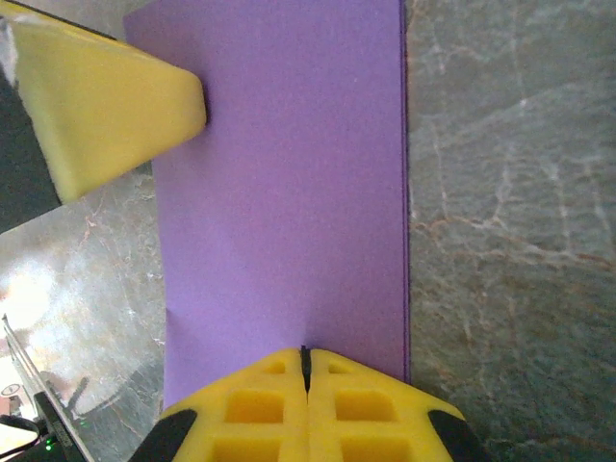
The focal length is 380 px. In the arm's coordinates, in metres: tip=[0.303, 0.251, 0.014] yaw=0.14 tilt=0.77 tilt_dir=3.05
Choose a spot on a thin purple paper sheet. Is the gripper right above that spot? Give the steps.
Thin purple paper sheet: pixel (283, 201)
Where the gripper would land: (315, 368)
Offset right in the picture ≈ -0.009 m
Offset up in the picture ≈ 0.042 m
Picture right, in the arm's axes = (cos(yaw), sin(yaw)) = (cos(0.14), sin(0.14)) = (0.990, 0.140)
Picture up, in the arm's axes = (-sin(yaw), cos(yaw)) = (-0.140, 0.990)
Move = offset right × picture right + offset up × picture up = -0.009 × (0.990, 0.140) + 0.042 × (-0.140, 0.990) = (-0.015, 0.040) m
New position = tip + move = (0.303, 0.251) + (-0.015, 0.040) = (0.288, 0.291) m
Length of the move = √((-0.015)² + 0.040²) = 0.043 m
Lined up (within 0.02 m)? 0.043 ≥ 0.02, so no
